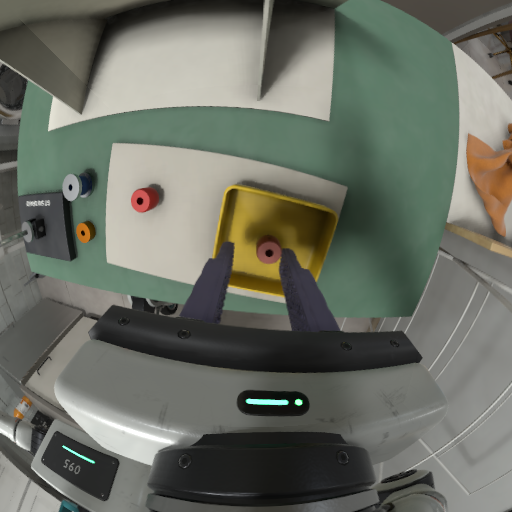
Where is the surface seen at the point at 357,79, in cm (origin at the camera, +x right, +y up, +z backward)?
(12.7, 22.0, -18.8)

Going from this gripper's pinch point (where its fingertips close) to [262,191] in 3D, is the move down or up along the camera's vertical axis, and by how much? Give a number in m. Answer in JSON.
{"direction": "up", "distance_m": 0.063}

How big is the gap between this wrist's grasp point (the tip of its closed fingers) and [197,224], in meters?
0.091

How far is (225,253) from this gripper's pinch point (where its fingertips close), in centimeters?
4.5

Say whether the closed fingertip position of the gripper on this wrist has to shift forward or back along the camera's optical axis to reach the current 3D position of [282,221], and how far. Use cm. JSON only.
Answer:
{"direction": "forward", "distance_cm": 3.8}

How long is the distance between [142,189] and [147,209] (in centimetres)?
2.3

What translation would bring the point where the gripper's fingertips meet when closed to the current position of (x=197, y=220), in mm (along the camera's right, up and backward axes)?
(-70, 43, -41)

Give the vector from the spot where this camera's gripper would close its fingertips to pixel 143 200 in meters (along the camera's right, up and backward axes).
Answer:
(-0.125, 0.062, -0.005)

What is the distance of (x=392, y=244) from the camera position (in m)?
0.269

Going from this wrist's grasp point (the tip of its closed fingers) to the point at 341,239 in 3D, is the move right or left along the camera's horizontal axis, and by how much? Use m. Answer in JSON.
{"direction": "right", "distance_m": 0.109}

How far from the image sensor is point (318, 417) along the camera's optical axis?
0.143ft

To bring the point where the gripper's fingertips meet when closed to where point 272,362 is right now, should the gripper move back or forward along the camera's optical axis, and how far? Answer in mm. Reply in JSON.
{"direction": "back", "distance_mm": 146}

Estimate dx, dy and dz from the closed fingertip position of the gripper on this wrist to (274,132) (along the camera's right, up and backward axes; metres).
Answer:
(0.020, 0.141, -0.011)

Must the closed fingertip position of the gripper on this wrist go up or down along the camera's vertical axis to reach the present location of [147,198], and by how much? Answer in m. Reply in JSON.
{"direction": "up", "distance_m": 0.064}

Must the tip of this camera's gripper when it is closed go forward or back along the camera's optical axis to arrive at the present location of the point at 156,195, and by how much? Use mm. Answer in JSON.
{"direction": "forward", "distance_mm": 20}

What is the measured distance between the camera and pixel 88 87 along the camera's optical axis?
0.176 meters

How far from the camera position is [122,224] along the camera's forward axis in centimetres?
24.9

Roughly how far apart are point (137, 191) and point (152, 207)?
0.087 feet

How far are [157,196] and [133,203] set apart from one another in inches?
1.18

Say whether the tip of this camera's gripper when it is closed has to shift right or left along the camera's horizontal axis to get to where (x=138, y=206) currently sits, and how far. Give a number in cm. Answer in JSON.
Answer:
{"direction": "left", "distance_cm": 13.3}
